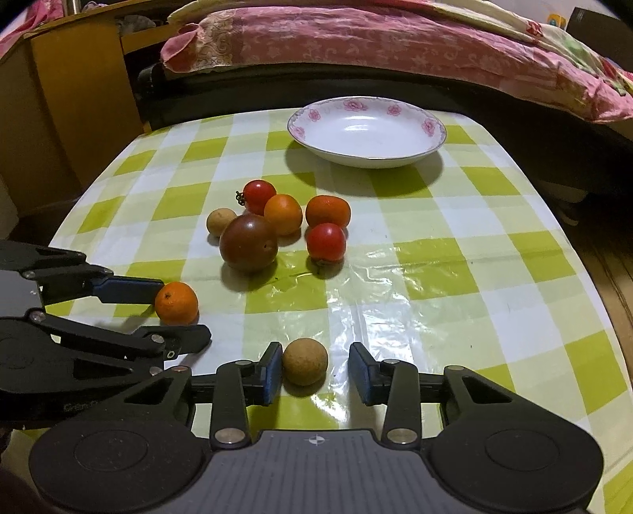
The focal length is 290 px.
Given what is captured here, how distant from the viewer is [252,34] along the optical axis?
0.316 m

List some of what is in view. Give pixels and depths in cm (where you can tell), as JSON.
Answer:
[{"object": "wooden cabinet", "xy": [71, 99]}, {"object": "table", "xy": [454, 276], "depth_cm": 19.9}, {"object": "brown longan", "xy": [304, 361], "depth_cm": 14.8}]

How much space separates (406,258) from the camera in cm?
21.3

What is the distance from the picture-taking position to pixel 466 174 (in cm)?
28.1

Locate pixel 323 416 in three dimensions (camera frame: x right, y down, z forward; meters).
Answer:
(0.001, 0.074, 0.146)

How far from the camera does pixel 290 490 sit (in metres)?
0.042

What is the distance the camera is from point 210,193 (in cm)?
27.5

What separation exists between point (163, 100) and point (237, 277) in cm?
38.5

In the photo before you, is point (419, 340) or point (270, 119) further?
point (270, 119)

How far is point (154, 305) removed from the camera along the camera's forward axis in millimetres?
175

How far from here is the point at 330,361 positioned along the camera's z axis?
0.167 meters

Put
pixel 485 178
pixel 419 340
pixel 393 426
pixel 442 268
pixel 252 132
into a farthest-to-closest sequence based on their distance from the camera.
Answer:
pixel 252 132
pixel 485 178
pixel 442 268
pixel 419 340
pixel 393 426

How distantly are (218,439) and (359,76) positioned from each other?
0.461 m

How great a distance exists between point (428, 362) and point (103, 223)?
337mm

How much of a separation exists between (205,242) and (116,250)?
3.85 inches

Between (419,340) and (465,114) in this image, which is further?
(465,114)

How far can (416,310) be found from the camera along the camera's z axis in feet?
0.606

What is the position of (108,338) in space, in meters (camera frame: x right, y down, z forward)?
(-0.092, 0.026, 0.102)
